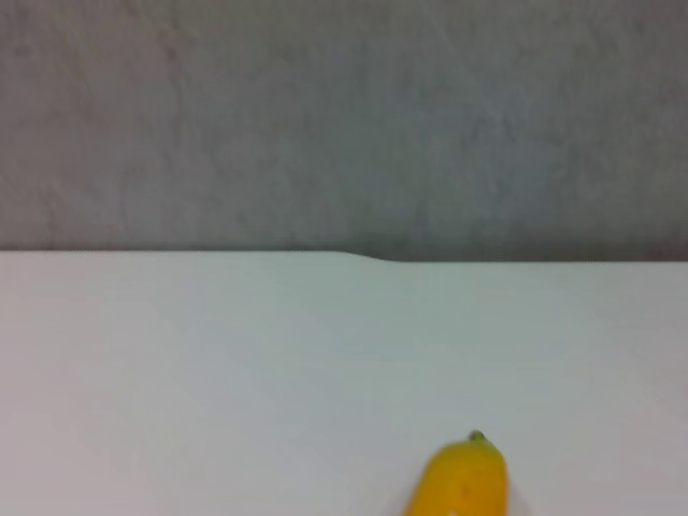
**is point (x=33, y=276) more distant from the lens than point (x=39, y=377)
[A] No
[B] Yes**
B

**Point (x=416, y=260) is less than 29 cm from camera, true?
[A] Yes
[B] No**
B

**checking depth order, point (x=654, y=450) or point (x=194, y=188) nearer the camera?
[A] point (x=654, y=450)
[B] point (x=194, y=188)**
A

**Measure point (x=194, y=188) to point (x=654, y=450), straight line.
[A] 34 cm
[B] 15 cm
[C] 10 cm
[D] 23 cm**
A

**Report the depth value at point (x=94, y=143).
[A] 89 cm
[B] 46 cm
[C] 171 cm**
B

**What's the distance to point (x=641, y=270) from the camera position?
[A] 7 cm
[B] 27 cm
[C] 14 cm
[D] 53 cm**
D

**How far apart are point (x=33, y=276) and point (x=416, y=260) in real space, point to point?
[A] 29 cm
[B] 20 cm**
A

